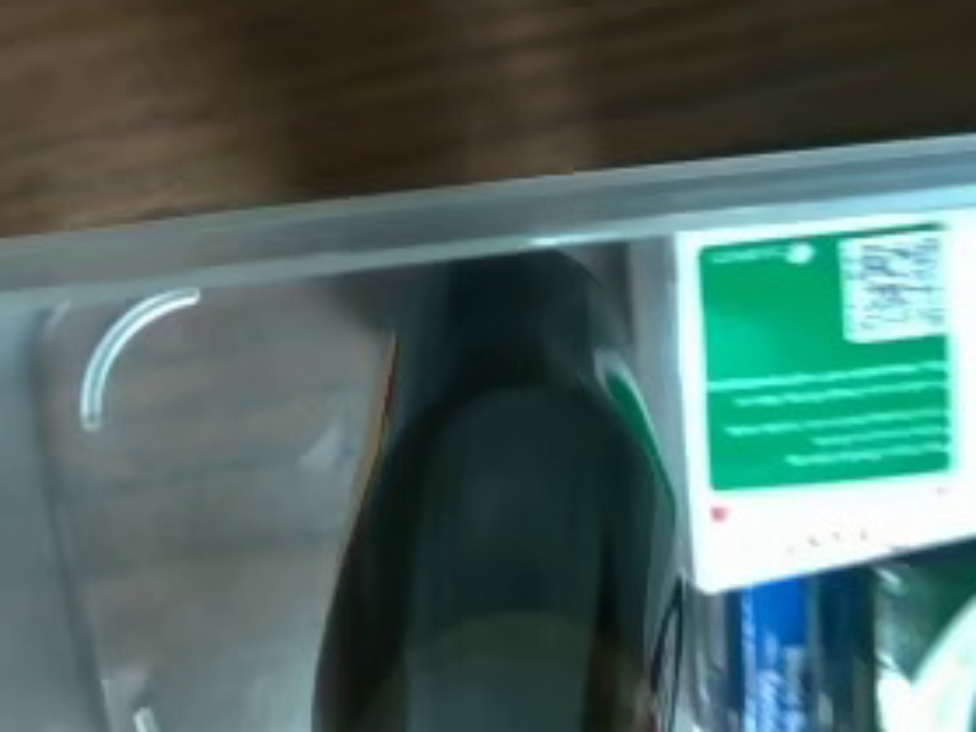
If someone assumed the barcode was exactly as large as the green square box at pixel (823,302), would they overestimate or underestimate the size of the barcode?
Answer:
Overestimate
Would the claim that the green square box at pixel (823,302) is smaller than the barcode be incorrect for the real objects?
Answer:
Yes
